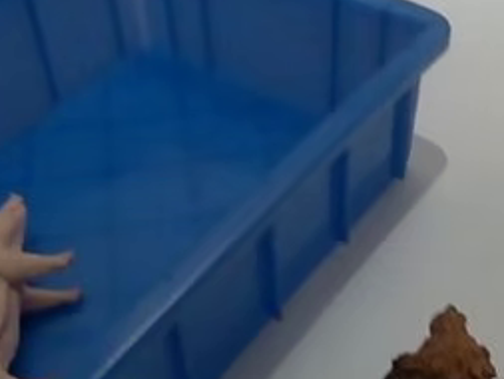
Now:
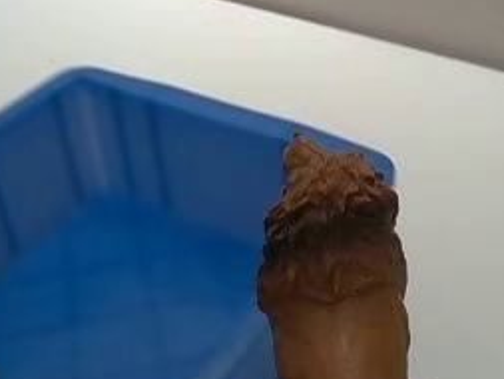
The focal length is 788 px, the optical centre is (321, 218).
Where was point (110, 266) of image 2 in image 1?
[149, 120]
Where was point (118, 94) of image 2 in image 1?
out of view
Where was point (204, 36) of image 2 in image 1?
out of view
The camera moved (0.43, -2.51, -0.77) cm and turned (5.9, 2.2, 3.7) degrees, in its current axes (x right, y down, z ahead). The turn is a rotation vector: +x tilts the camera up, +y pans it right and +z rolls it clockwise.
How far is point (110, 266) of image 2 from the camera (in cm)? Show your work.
Match in image 1: (149, 120)
Lens distortion: small
Without the rotation = (149, 120) rotated by (-5.9, -2.2, -3.7) degrees = (115, 213)
Disparity in y = 213 − 266 = -53 px
Pixels from centre = 213 − 218 = -5 px
Depth = (focal length × move down − pixels from centre × move ahead) ÷ disparity = (788 × (-2.51) − (-5) × (-0.77)) ÷ (-53) = (-1977.88 − 3.85) ÷ (-53) = -1981.73 ÷ (-53) = 37.4 cm
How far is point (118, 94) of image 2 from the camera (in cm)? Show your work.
Match in image 1: out of view, so can't triangulate
Estimated depth ≈ 37.8 cm
